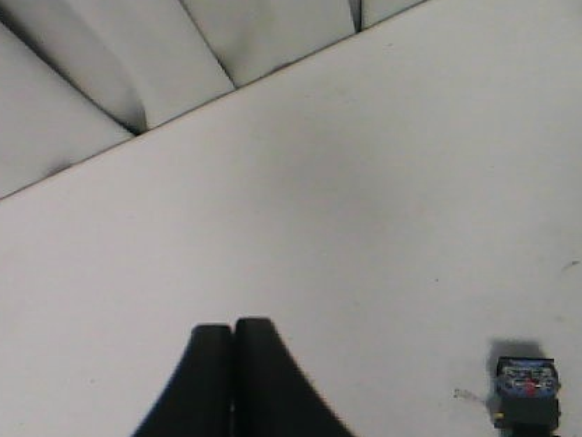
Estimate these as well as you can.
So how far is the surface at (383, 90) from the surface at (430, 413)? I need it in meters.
approx. 0.249 m
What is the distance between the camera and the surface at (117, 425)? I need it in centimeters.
approx. 51.9 cm
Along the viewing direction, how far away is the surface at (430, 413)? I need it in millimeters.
approx. 473 mm
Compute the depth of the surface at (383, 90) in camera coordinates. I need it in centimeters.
approx. 56.0 cm
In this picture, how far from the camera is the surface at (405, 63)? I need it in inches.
approx. 22.2 in
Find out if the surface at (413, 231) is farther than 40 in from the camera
no
